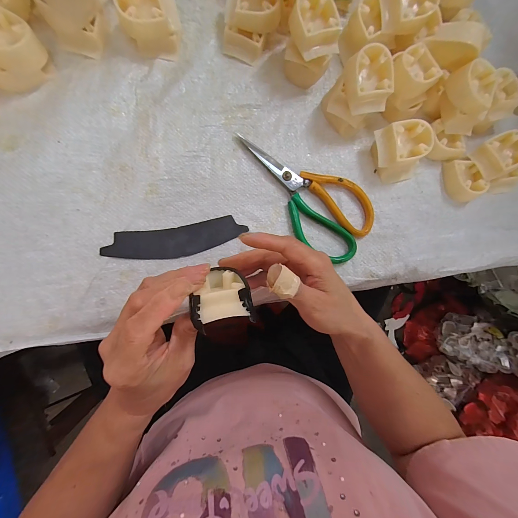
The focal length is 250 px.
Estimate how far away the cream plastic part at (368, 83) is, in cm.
27.8
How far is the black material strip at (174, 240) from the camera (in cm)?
27.8
